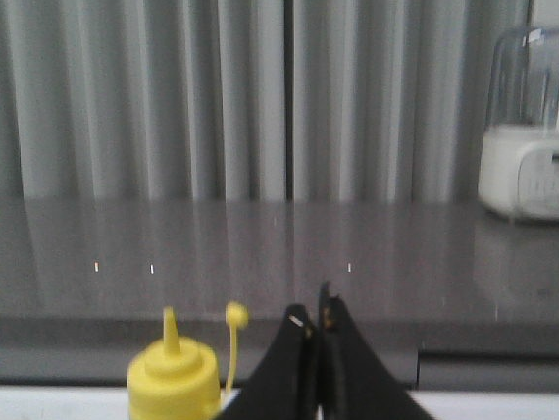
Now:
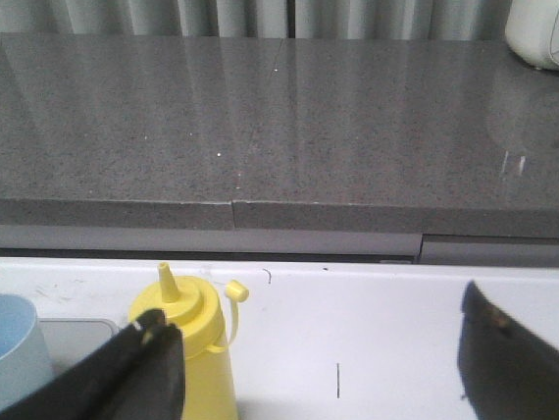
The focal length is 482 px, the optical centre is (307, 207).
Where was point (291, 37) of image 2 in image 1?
[289, 199]
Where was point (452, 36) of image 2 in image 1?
[432, 199]
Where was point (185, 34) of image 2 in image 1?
[194, 199]
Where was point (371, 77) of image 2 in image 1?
[360, 226]
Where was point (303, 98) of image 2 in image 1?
[299, 241]
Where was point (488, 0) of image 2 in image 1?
[460, 169]
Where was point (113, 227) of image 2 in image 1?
[109, 348]
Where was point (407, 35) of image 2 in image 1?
[392, 197]
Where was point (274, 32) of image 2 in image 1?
[274, 196]
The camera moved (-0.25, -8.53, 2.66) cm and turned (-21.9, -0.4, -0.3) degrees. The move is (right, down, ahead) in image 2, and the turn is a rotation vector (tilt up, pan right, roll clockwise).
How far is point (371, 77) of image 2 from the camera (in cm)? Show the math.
Same point in image 1: (360, 226)
Lens distortion: small
Corrected for the turn = (360, 226) rotated by (21.9, 0.4, 0.3) degrees = (367, 35)
Disparity in y = 35 - 77 = -42 px
Pixels from centre = 35 - 207 = -172 px
Depth = (focal length · move down - pixels from centre · move ahead) / disparity = (482 · (-8.53) - (-172) · 2.66) / (-42) = (-4111.46 - (-457.52)) / (-42) = -3653.94 / (-42) = 87.0 cm
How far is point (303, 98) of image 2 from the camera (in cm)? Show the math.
Same point in image 1: (299, 241)
Lens distortion: small
Corrected for the turn = (299, 241) rotated by (21.9, 0.4, 0.3) degrees = (302, 52)
Disparity in y = 52 - 98 = -46 px
Pixels from centre = 52 - 207 = -155 px
Depth = (focal length · move down - pixels from centre · move ahead) / disparity = (482 · (-8.53) - (-155) · 2.66) / (-46) = (-4111.46 - (-412.3)) / (-46) = -3699.16 / (-46) = 80.4 cm
